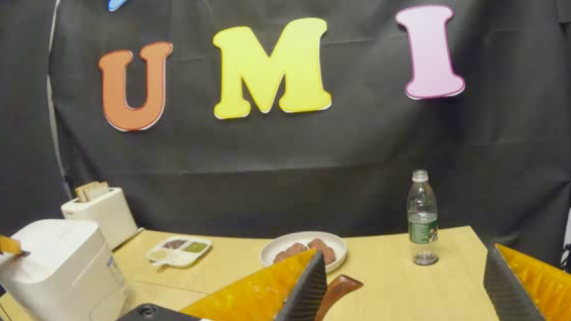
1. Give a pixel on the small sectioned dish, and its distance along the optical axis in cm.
(179, 250), 83.4 cm
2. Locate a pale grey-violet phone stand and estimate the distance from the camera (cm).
No pale grey-violet phone stand in this image
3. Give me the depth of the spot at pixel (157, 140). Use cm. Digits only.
100.6
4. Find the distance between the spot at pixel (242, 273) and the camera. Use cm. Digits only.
70.9
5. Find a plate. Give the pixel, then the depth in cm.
(335, 245), 74.2 cm
